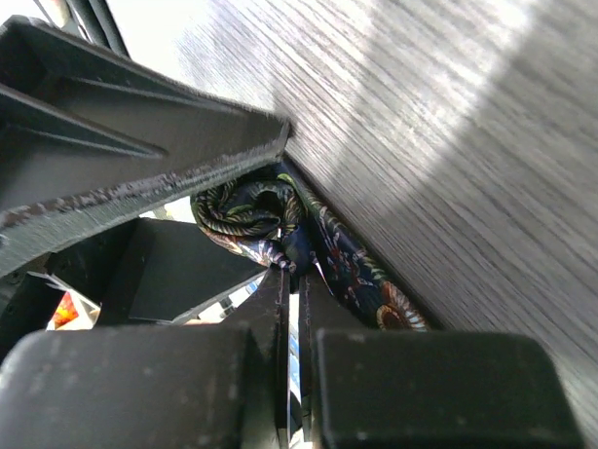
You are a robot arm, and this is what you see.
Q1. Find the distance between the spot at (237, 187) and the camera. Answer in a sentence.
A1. The spot at (237, 187) is at a depth of 13.7 cm.

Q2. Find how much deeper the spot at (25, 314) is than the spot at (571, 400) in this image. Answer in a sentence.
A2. With the spot at (571, 400) set to zero depth, the spot at (25, 314) sits at 7.9 cm.

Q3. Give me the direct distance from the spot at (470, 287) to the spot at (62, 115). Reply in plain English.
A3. Straight-line distance, the spot at (470, 287) to the spot at (62, 115): 11.2 cm.

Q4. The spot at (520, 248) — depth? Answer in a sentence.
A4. The spot at (520, 248) has a depth from the camera of 6.7 cm.

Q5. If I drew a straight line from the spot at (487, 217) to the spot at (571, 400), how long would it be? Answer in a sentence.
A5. The spot at (487, 217) and the spot at (571, 400) are 4.4 cm apart.

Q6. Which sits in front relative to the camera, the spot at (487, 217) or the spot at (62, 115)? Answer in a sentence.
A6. Checking the spot at (487, 217) against the spot at (62, 115), the one with less depth is the spot at (487, 217).

